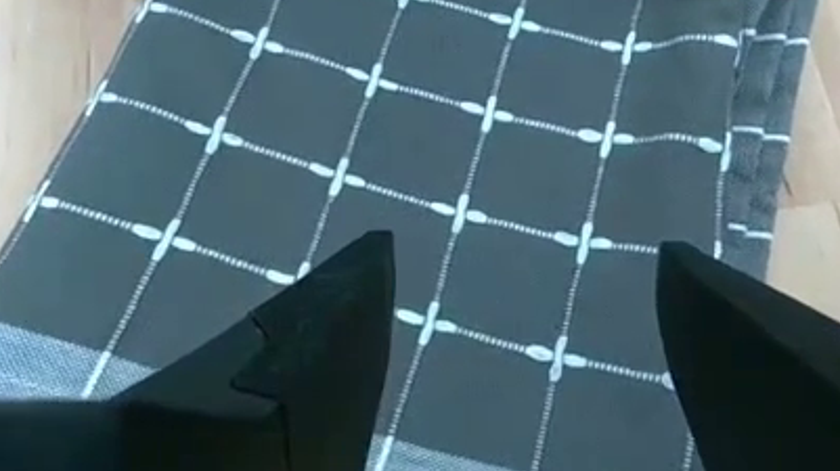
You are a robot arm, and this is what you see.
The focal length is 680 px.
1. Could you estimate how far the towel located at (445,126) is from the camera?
19.8 cm
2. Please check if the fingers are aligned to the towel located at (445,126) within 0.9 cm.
no
